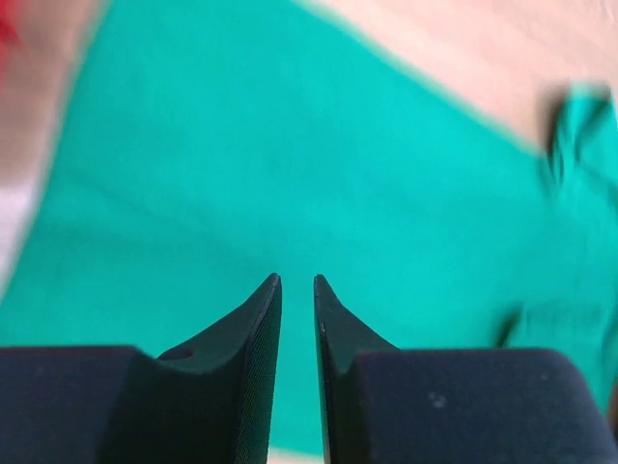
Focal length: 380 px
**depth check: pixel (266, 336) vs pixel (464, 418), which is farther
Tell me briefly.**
Pixel (266, 336) sits farther back.

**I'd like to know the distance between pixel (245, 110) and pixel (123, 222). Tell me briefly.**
Approximately 109 millimeters.

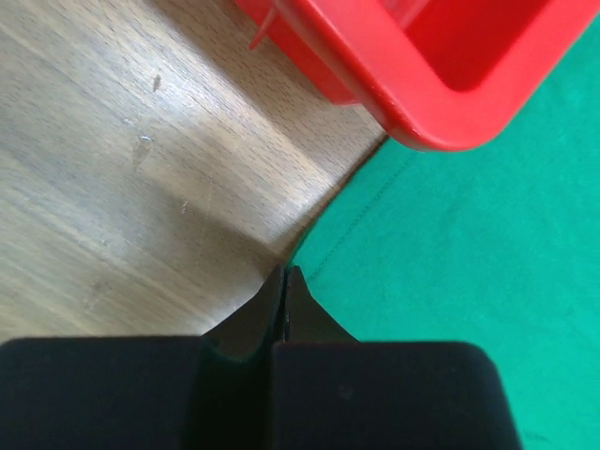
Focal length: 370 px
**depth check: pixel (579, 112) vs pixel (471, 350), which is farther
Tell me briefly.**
Pixel (579, 112) sits farther back.

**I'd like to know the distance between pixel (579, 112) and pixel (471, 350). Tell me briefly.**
Approximately 227 millimeters.

